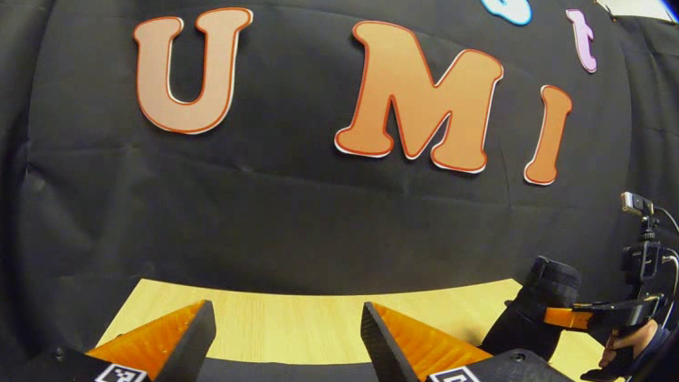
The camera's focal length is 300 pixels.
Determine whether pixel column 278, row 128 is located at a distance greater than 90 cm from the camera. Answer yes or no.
no
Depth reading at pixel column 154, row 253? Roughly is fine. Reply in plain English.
Around 62 cm.
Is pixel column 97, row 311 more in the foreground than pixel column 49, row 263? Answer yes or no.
no
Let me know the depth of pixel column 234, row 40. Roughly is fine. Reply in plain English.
Roughly 49 cm.
